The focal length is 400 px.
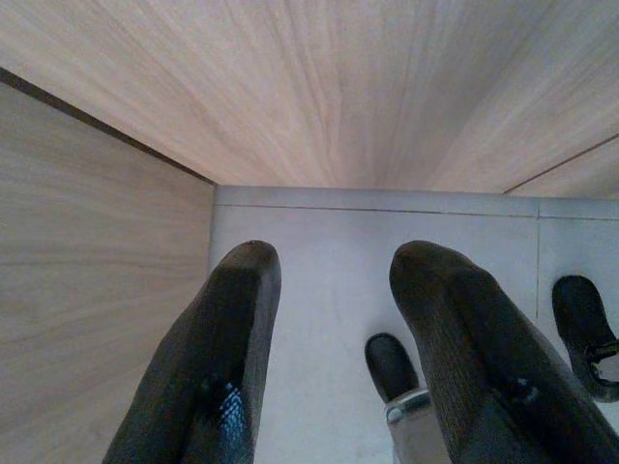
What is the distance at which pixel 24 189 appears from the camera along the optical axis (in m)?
0.316

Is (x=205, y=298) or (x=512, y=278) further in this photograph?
(x=512, y=278)

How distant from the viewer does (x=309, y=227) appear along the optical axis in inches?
27.62

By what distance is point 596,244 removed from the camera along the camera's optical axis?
636mm

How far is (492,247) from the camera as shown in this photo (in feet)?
2.145

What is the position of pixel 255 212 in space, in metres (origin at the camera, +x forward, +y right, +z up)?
(0.717, -0.101, 0.033)

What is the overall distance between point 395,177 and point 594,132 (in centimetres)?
25.8

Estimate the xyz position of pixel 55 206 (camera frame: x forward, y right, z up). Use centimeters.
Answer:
(34.6, -22.6, 2.1)

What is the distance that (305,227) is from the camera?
0.702 m

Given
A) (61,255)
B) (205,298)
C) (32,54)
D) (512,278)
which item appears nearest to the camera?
(205,298)

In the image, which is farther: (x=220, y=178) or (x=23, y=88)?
(x=220, y=178)

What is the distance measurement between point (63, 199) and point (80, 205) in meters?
0.022

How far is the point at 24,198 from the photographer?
0.317 metres

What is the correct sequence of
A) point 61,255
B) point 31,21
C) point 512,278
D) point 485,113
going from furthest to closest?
point 512,278 → point 61,255 → point 485,113 → point 31,21

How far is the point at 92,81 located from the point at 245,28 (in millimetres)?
150

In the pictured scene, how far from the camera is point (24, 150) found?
12.36 inches

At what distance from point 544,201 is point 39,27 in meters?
0.691

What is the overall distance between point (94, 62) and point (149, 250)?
282 millimetres

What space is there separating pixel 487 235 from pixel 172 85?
554 millimetres

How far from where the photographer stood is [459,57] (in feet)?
0.738

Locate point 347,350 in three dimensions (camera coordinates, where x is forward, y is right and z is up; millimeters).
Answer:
(681, 63, -208)

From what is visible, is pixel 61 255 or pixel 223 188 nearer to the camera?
pixel 61 255

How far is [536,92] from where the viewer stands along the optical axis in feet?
0.856
